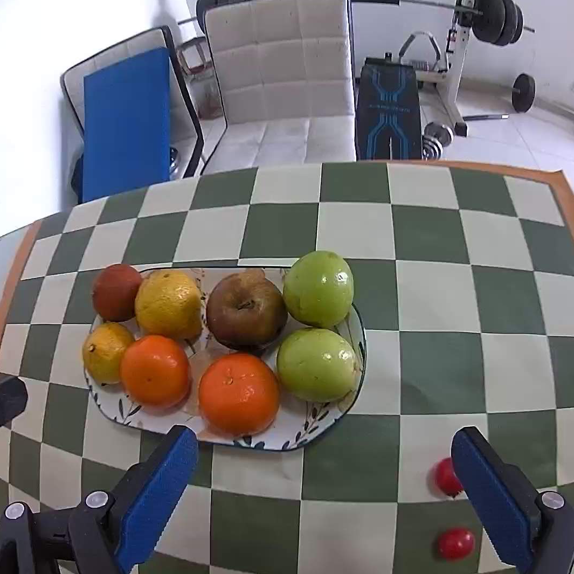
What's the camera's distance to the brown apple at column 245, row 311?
24.1 cm
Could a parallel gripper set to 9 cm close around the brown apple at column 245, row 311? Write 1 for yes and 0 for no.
1
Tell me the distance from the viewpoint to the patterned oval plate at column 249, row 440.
24.5 cm
